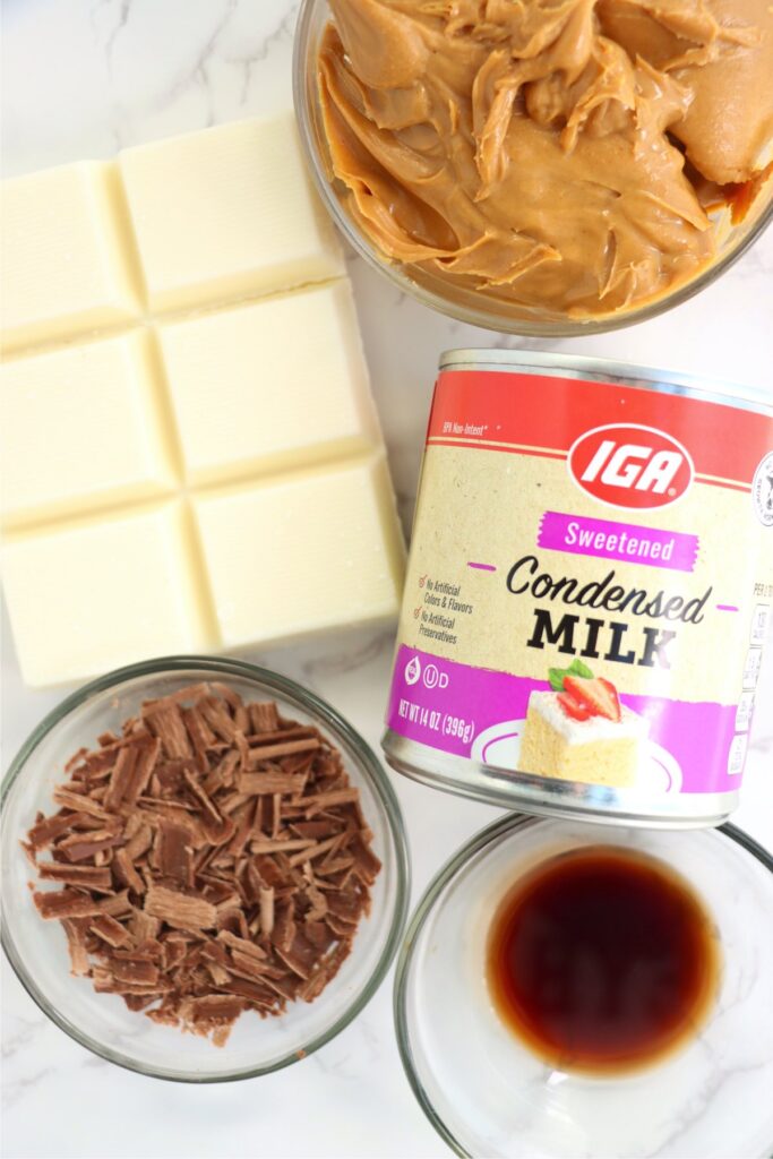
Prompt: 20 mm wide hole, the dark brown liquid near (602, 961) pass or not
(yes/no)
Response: no

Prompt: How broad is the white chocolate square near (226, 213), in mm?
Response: 45 mm

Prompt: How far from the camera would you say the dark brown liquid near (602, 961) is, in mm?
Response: 362 mm

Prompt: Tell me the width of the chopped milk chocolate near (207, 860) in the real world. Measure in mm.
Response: 77 mm

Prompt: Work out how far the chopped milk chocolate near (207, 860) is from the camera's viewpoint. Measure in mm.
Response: 359 mm

